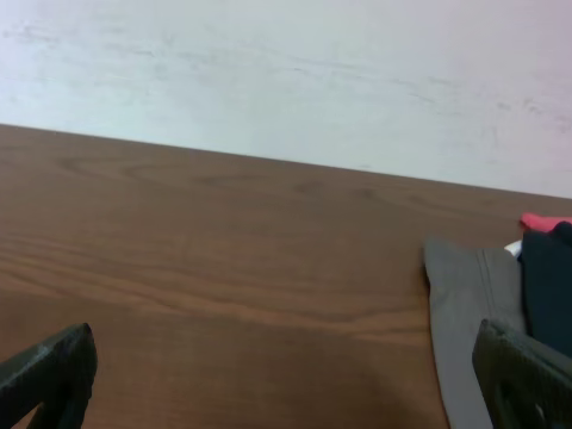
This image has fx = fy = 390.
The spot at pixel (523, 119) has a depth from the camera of 0.567 m.
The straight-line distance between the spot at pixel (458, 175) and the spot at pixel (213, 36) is 0.426 m.
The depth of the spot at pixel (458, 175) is 0.616 m.
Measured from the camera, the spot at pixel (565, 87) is 0.542 m away.
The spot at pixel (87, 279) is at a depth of 0.343 m.
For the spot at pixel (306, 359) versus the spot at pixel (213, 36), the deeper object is the spot at pixel (213, 36).
